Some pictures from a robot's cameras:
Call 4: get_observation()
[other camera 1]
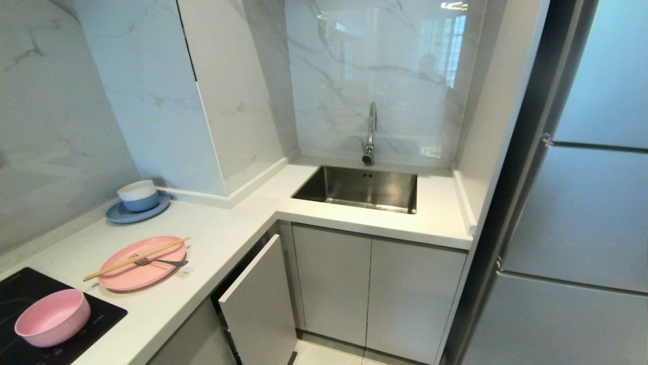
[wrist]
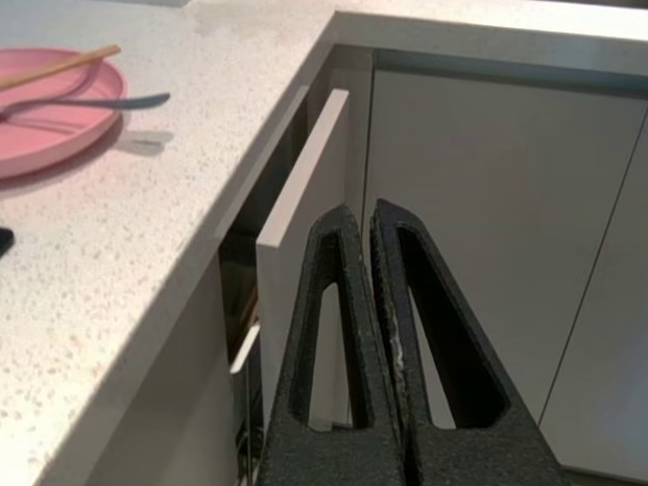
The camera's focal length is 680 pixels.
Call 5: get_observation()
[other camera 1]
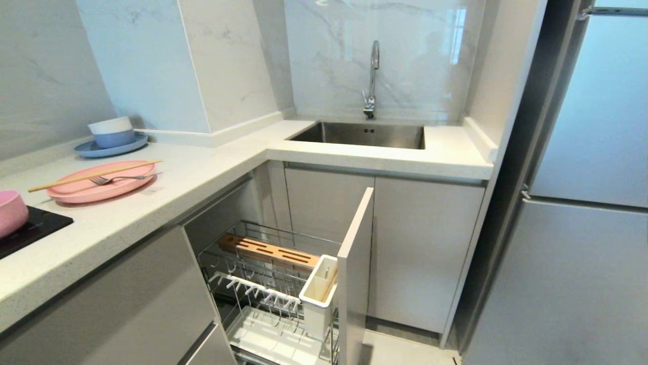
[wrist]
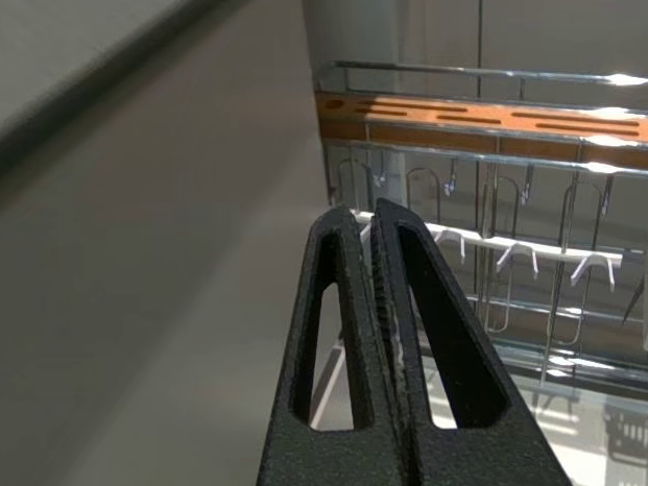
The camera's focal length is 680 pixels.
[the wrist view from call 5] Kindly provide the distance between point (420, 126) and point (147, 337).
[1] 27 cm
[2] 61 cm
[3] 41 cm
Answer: 3
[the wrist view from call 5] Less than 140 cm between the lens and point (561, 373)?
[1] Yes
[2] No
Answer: 1
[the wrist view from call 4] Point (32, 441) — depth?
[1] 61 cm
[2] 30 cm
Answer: 2
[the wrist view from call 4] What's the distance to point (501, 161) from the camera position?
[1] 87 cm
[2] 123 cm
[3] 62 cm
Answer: 1
